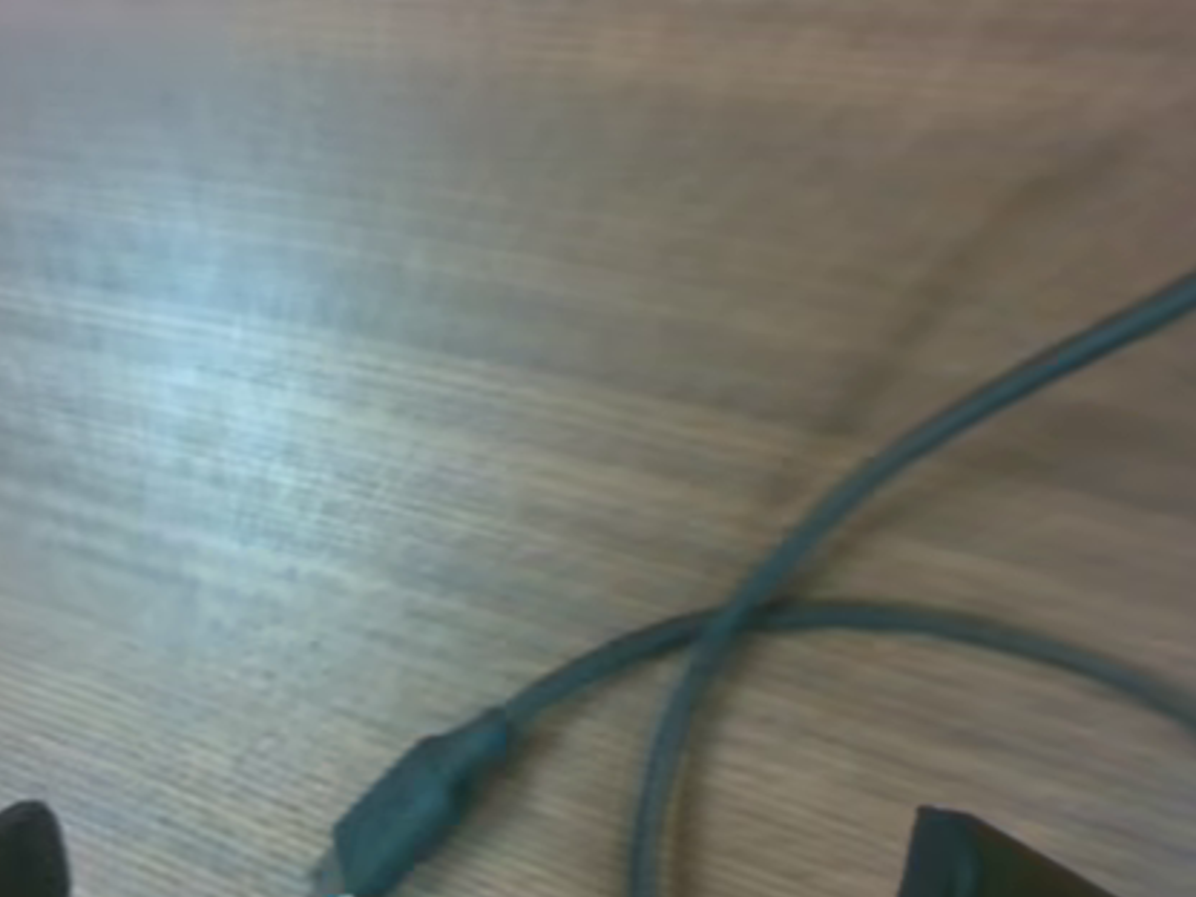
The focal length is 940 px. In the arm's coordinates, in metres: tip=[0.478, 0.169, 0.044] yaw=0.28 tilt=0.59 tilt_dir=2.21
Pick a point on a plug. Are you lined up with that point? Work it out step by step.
Plug: pixel (406, 815)
Where the gripper would land: (575, 772)
Offset right in the image: about -0.028 m
Offset up in the image: about -0.008 m
Image right, in the arm's axes = (cos(yaw), sin(yaw)) = (cos(0.28), sin(0.28)) = (0.961, 0.276)
Image up, in the arm's axes = (-sin(yaw), cos(yaw)) = (-0.276, 0.961)
Move = offset right * image right + offset up * image up = -0.028 * (0.961, 0.276) + (-0.008) * (-0.276, 0.961) = (-0.025, -0.015) m
Goal = tip + move = (0.478, 0.169) + (-0.025, -0.015) = (0.453, 0.154) m
Length of the move = sqrt((-0.025)^2 + (-0.015)^2) = 0.029 m
Lined up (within 0.02 m)? 0.029 >= 0.02, so no
